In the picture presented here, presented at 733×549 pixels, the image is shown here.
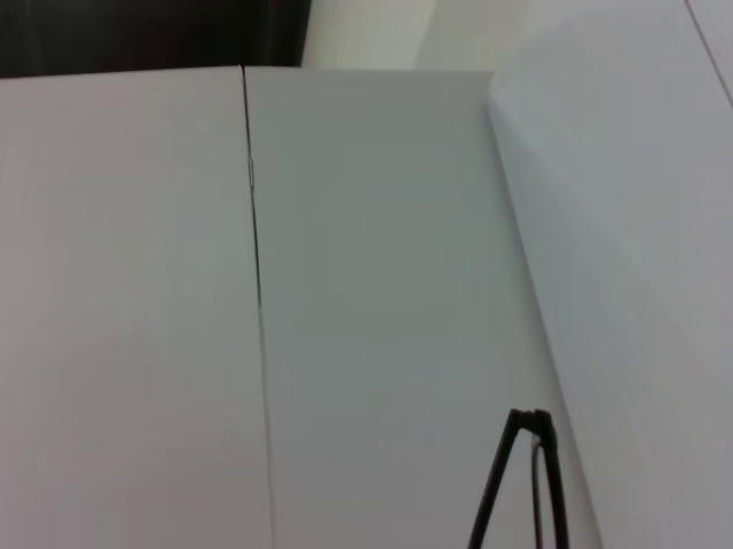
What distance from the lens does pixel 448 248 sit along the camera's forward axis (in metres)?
0.819

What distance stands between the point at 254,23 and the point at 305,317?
153.1 centimetres

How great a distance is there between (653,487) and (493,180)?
0.404 metres

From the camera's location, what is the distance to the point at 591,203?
72.2 centimetres

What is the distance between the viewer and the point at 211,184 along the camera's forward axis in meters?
0.779

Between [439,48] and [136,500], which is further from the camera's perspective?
[439,48]

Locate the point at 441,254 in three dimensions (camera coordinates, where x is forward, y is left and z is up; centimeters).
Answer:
(81.4, -7.9, 2.6)

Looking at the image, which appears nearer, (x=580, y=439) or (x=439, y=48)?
(x=580, y=439)

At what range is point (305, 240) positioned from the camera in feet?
2.549

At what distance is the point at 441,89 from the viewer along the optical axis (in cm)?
91.5

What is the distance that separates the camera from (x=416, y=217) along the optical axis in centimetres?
82.4

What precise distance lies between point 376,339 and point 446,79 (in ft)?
1.258

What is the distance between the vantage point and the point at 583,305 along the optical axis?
0.740m

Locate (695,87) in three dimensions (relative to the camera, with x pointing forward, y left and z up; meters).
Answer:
(0.588, -0.270, 0.159)

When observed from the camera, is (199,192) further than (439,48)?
No

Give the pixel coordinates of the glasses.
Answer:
(494, 484)

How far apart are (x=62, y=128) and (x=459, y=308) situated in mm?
480

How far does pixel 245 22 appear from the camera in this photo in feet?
6.623
